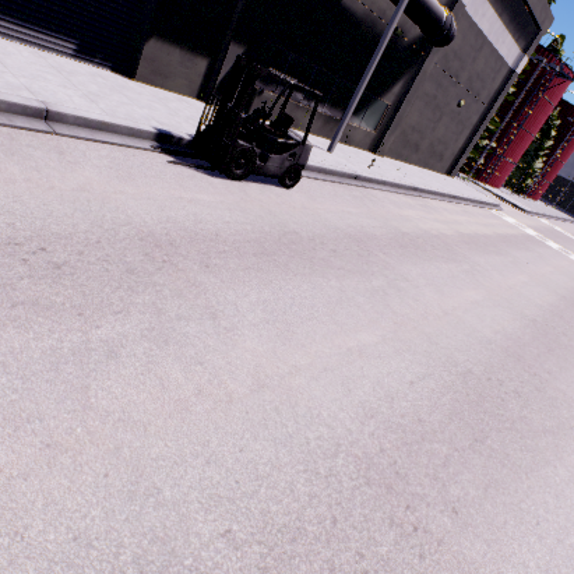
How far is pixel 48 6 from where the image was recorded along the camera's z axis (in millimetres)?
9840

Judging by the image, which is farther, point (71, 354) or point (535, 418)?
point (535, 418)

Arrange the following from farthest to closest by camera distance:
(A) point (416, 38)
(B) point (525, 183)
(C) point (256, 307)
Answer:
(B) point (525, 183), (A) point (416, 38), (C) point (256, 307)

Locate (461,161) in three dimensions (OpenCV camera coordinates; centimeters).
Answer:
(1211, -875, 3053)

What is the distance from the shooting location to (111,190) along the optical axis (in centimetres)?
632

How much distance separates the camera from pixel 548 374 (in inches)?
304

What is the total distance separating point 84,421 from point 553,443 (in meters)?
5.60

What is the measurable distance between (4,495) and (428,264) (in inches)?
367

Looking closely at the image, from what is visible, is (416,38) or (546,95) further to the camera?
(546,95)

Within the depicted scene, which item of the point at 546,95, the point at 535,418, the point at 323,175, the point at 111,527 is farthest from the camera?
the point at 546,95

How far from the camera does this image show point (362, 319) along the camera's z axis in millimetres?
6381

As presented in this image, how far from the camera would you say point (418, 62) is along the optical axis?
20.3 m

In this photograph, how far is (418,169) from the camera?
2564 cm

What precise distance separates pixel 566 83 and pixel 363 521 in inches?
1999

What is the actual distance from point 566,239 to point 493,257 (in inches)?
910

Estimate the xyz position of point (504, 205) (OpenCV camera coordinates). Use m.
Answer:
(16.86, -6.31, 34.16)

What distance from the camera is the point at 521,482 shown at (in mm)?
4752

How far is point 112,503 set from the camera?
2.75 metres

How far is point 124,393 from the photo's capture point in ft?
11.4

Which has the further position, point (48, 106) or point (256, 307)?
point (48, 106)

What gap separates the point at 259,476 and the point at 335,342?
239cm

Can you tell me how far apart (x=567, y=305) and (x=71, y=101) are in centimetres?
1396

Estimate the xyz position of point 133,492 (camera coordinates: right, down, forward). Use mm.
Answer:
(-962, 1282, 2864)
